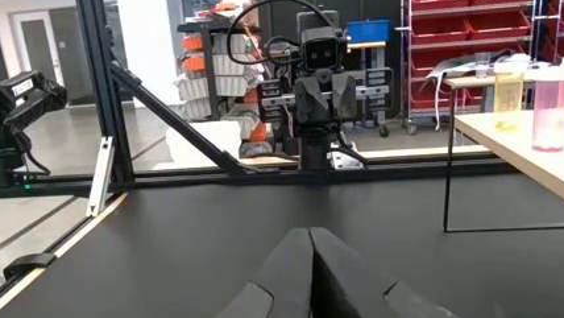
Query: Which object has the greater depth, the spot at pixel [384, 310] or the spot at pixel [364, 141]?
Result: Seen from the camera, of the spot at pixel [384, 310] and the spot at pixel [364, 141] the further one is the spot at pixel [364, 141].
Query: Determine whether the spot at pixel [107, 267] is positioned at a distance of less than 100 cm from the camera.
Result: yes
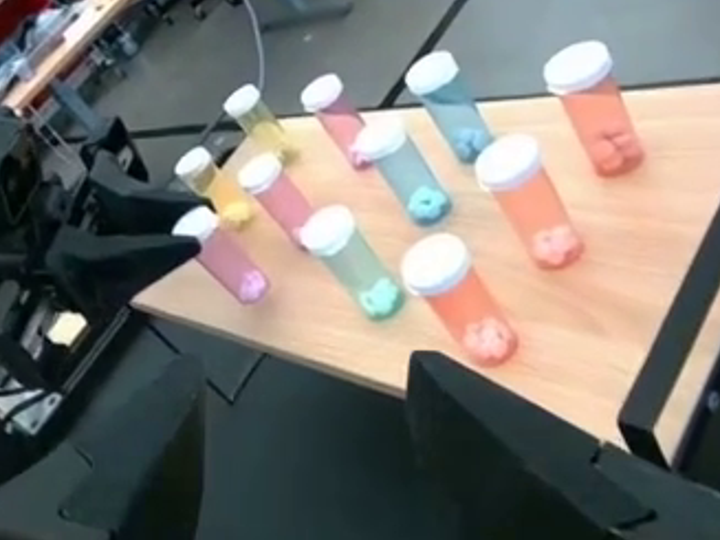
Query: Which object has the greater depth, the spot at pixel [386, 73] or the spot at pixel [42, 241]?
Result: Seen from the camera, of the spot at pixel [386, 73] and the spot at pixel [42, 241] the further one is the spot at pixel [386, 73].
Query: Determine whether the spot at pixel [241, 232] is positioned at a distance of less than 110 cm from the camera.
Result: yes
